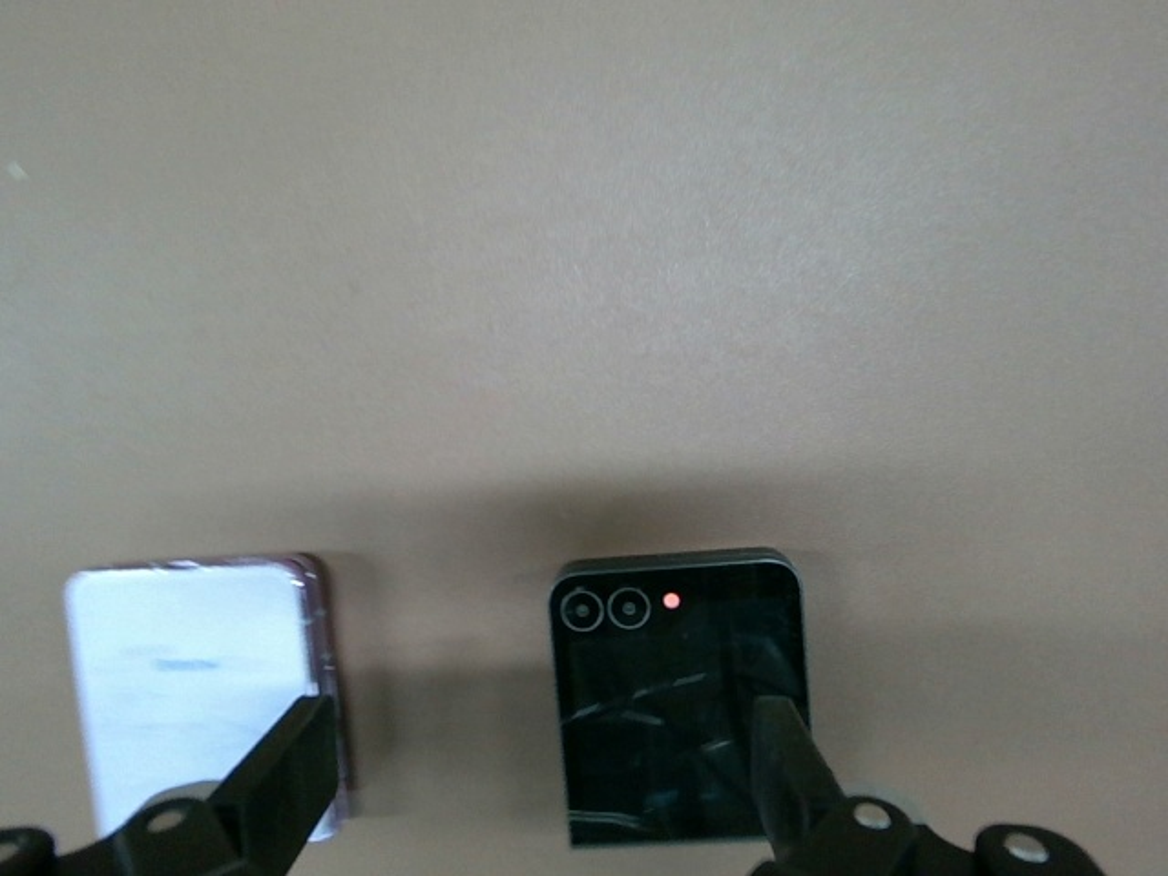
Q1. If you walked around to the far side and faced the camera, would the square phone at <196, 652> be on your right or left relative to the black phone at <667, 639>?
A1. right

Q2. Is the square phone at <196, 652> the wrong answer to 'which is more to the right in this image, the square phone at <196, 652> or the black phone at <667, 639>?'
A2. yes

